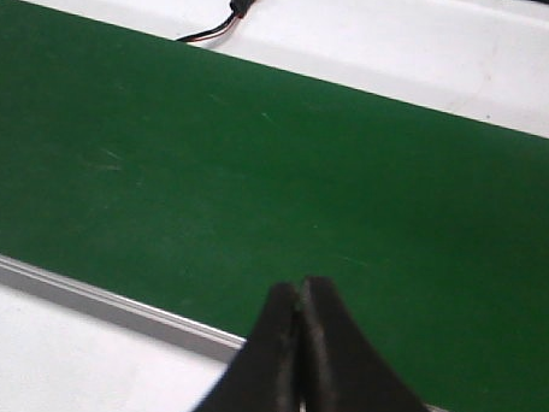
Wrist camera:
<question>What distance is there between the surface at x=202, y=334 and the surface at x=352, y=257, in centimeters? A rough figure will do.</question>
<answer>8 cm.</answer>
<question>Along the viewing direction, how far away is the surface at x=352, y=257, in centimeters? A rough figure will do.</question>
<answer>27 cm.</answer>
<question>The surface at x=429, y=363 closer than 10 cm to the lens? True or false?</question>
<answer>False.</answer>
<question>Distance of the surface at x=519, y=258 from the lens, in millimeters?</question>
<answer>268 mm.</answer>
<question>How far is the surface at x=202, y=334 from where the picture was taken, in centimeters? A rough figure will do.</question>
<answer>27 cm.</answer>
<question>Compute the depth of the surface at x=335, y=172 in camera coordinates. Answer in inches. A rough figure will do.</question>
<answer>12 in.</answer>
